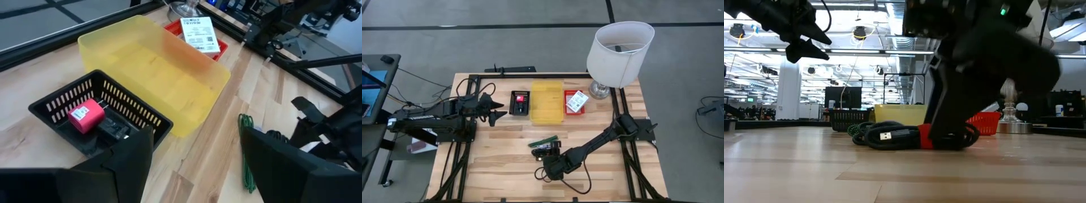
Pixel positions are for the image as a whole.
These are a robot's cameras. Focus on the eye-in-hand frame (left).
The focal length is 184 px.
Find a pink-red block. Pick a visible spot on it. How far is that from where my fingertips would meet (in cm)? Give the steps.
Where the fingertips would meet: at (199, 134), depth ~ 11.0 cm
Pink-red block: at (85, 115), depth ~ 26.1 cm
Ahead = object depth - fingertip depth = 26.1 - 11.0 = 15.1 cm
Right of the fingertips ~ -14.8 cm
Down from the fingertips ~ -0.2 cm
Straight-line distance = sqrt(ahead**2 + right**2 + down**2) = sqrt(15.1**2 + (-14.8)**2 + (-0.2)**2) = 21.1 cm
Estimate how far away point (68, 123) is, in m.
0.278
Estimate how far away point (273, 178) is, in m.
0.075
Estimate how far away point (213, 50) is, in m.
0.465
